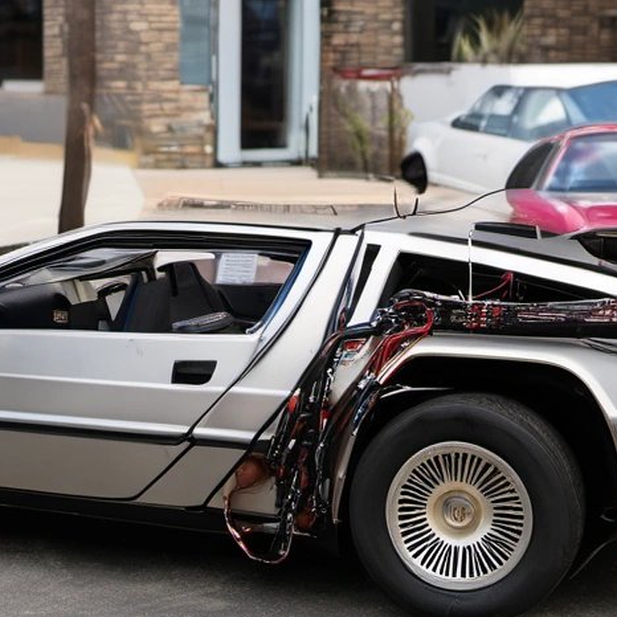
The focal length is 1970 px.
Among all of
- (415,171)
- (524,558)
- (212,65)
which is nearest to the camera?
(524,558)

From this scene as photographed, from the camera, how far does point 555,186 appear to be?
12550 mm

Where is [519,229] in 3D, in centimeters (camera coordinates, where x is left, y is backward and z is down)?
(-77, -715, -29)

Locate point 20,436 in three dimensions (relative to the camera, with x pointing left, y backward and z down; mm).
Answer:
(1016, -6926, 451)

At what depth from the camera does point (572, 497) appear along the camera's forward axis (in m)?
6.19

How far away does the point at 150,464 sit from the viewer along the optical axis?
673 cm

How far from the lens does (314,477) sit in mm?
6462

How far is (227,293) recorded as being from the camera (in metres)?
7.44

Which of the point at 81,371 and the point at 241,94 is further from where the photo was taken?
the point at 241,94

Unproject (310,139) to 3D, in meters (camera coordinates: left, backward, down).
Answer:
(-0.03, -24.22, -2.08)

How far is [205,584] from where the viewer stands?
6.92 m

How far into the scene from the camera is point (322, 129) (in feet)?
78.6

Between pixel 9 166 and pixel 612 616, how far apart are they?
62.6ft

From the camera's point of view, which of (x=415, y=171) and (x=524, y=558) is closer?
(x=524, y=558)

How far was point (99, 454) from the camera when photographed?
6807 millimetres

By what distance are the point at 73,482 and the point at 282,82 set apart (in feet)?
57.5

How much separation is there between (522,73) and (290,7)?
25.3 ft

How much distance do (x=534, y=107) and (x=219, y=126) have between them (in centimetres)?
813

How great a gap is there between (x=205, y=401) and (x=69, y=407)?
54 cm

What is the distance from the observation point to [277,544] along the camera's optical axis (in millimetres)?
6529

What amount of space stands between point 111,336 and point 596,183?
6.28 metres

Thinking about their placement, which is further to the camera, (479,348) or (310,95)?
(310,95)

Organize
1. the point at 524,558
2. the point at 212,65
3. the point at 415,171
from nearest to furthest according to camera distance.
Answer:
the point at 524,558
the point at 415,171
the point at 212,65
